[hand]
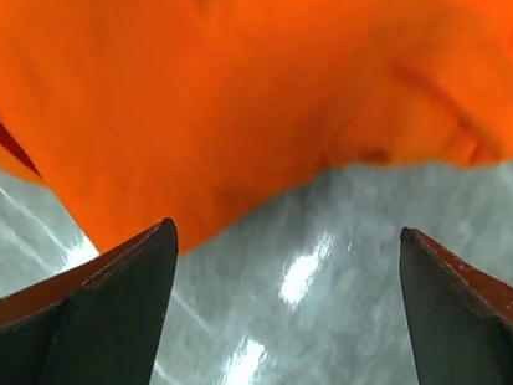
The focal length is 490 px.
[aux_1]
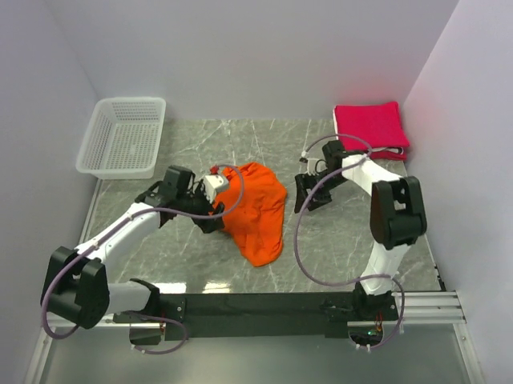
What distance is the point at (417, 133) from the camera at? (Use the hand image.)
21.7 cm

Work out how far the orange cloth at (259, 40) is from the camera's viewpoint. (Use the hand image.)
20.3 cm

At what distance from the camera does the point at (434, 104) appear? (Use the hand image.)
21.2 cm

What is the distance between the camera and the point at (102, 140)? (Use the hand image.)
20.9 cm

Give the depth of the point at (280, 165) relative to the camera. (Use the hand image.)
22.2 cm

